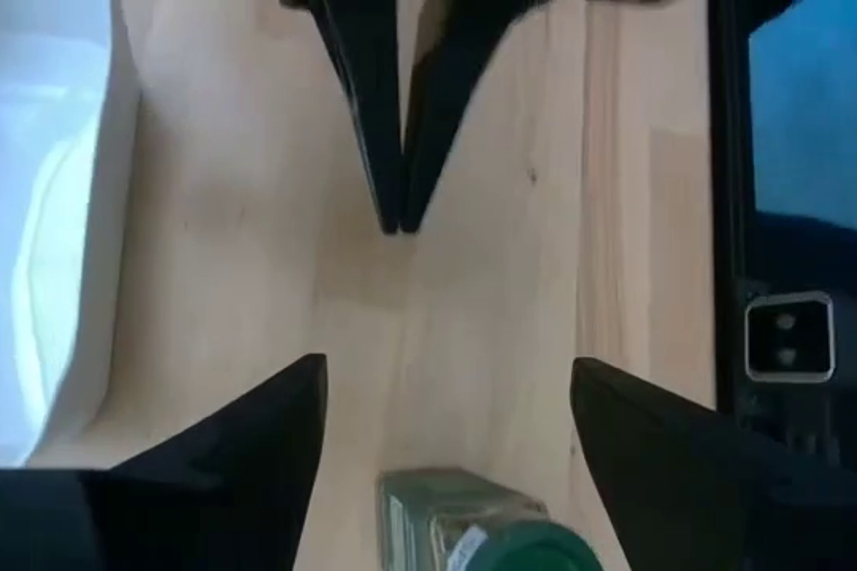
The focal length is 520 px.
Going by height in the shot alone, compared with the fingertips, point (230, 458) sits lower.
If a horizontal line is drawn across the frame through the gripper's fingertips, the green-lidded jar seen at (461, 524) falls below it.
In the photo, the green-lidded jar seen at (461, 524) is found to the right of the gripper.
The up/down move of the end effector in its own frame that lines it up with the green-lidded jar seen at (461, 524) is 58 mm down.
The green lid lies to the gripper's right.
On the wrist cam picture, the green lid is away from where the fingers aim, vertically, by 53 mm down.
